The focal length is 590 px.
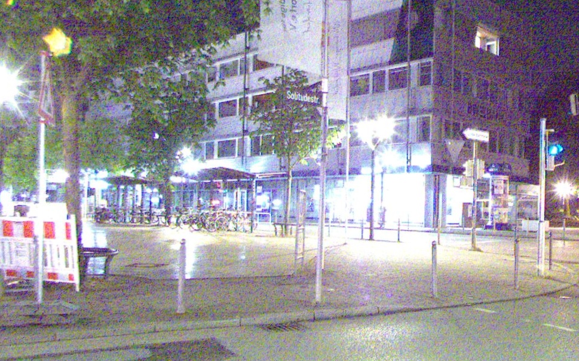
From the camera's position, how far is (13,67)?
9.61 meters

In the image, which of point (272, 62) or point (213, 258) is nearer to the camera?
point (272, 62)

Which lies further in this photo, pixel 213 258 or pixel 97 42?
pixel 213 258

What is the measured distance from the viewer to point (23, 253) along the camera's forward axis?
956 cm

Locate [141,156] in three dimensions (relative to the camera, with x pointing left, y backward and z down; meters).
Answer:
(7.20, -30.59, -1.14)

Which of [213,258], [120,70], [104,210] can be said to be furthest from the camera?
[104,210]

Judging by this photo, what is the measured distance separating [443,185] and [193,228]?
20.2 m

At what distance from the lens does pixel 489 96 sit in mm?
43355

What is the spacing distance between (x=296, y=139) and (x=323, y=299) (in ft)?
46.6

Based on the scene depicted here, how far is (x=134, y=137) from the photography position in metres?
31.0

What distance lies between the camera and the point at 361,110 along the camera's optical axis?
41.7 m

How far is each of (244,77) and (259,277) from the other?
4344 centimetres

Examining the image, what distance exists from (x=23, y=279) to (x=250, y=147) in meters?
43.4

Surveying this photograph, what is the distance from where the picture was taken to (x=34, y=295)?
8619mm

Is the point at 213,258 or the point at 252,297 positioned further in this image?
the point at 213,258

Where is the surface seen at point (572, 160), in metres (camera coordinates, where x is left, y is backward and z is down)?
(-23.09, -45.55, -1.62)

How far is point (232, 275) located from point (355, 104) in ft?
108

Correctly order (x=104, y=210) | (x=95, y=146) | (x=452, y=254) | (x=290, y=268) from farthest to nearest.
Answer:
(x=95, y=146) > (x=104, y=210) > (x=452, y=254) > (x=290, y=268)

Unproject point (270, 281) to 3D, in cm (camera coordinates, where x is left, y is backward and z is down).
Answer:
(29, -1019, 167)

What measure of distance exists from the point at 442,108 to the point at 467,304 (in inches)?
1228

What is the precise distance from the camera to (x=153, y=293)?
8.73 metres

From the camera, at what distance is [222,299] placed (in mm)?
8426

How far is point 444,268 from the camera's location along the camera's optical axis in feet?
40.7
